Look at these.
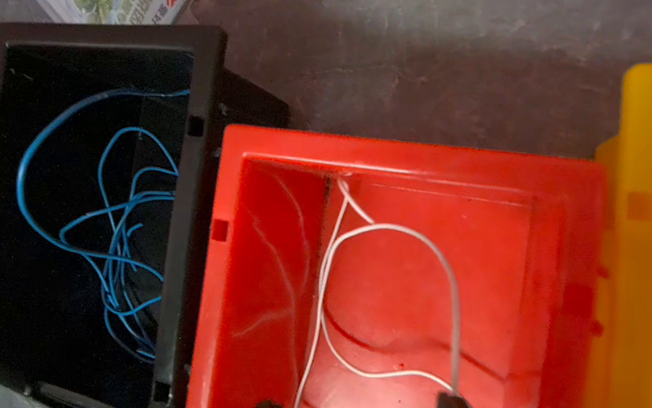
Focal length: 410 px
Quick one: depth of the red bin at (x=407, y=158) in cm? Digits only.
12.3
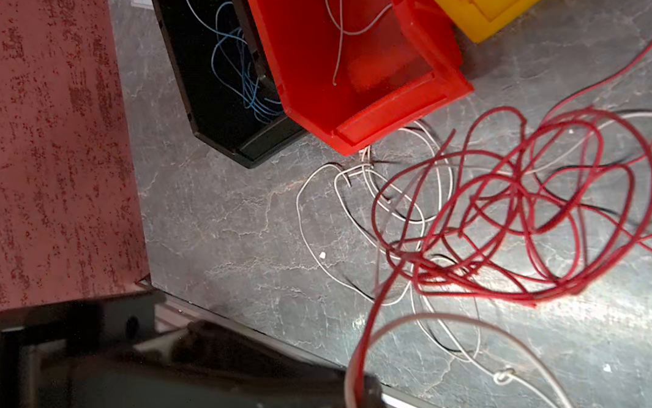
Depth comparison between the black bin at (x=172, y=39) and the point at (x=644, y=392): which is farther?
black bin at (x=172, y=39)
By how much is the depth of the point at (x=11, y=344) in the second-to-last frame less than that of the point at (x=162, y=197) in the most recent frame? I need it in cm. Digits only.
42.8
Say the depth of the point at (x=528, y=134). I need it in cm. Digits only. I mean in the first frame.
17.9
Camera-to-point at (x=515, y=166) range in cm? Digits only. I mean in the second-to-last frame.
11.2
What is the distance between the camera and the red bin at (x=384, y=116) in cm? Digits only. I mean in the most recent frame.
30.1
